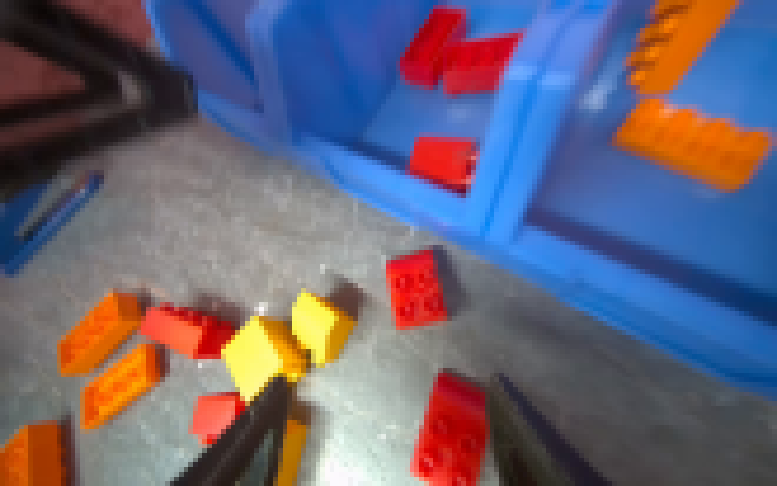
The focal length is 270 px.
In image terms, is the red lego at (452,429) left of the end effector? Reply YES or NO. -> NO.
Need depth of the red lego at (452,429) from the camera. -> 6 inches.
